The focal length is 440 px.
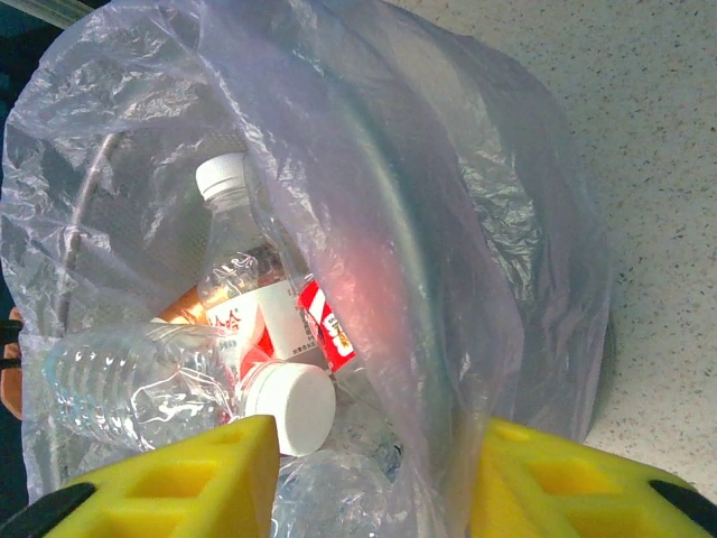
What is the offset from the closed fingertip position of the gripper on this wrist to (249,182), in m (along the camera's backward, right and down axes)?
(-0.112, -0.053, -0.077)

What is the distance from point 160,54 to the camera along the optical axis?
0.155m

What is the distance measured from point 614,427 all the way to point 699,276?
118 millimetres

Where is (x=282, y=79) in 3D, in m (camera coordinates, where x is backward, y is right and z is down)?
(-0.086, -0.015, -0.038)

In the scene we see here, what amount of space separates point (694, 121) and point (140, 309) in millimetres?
379

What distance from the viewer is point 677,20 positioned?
305 mm

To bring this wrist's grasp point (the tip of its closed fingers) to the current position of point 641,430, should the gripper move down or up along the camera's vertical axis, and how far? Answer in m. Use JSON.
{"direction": "down", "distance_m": 0.074}

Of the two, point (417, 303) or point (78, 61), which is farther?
point (78, 61)

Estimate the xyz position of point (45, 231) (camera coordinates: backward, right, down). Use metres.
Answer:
(-0.223, -0.162, -0.022)

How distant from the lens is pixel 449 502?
7.4cm

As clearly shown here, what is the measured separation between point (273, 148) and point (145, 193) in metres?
0.179

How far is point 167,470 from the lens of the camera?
0.232 ft

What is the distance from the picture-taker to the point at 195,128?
208 millimetres

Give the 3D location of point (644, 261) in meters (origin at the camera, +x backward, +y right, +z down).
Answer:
(-0.305, 0.200, -0.008)

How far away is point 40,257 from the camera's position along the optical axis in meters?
0.227

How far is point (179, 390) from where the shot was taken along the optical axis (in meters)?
0.188

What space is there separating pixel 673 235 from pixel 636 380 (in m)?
0.103

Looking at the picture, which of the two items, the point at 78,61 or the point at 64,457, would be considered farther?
the point at 64,457

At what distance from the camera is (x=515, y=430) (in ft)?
0.262

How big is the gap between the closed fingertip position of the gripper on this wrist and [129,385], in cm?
15.1

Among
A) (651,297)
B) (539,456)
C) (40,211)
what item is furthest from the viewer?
(651,297)

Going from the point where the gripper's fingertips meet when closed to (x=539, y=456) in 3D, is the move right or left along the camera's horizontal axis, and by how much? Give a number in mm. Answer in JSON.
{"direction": "right", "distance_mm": 28}

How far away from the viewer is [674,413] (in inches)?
11.30

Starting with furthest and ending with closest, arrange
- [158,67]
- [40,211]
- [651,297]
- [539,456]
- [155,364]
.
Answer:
[651,297]
[40,211]
[155,364]
[158,67]
[539,456]

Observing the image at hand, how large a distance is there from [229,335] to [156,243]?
3.80 inches

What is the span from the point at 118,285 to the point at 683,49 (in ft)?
1.315

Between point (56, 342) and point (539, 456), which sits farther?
point (56, 342)
